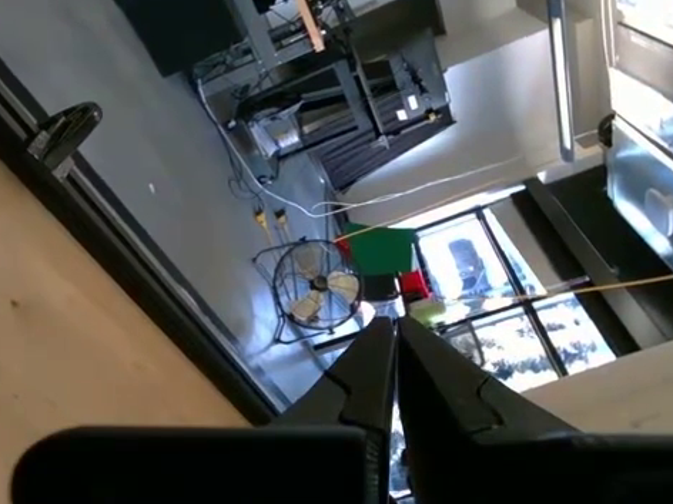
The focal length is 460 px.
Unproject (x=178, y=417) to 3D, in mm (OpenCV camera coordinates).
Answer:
(-116, 123, 341)

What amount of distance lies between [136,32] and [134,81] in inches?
14.15

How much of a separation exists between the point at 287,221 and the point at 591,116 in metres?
2.882

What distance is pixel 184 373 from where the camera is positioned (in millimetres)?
366

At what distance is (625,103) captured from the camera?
3.578 m

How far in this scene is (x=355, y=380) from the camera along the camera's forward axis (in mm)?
72

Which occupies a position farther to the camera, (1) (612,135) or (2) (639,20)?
(1) (612,135)

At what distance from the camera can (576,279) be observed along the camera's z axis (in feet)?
13.539

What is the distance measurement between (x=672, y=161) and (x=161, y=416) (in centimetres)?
384.4

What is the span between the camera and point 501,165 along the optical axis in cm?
480.0

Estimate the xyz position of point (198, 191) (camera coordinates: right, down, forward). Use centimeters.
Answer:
(-72.6, -32.0, 245.9)

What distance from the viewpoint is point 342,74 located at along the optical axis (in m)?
3.134

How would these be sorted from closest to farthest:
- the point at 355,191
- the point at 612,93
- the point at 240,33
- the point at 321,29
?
the point at 240,33 → the point at 321,29 → the point at 612,93 → the point at 355,191

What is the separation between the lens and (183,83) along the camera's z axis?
9.056 feet

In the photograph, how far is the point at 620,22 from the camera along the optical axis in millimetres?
3344

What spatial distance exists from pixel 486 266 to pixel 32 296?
4.712m

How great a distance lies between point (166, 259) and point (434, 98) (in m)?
2.132

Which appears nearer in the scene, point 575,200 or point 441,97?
point 441,97

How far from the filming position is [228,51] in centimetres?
275.9

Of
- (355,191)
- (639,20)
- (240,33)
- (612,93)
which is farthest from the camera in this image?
(355,191)

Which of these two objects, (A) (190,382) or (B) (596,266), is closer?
(A) (190,382)

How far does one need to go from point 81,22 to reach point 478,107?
3.451 m

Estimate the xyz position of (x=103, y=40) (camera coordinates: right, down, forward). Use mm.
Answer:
(-1033, -938, 2063)
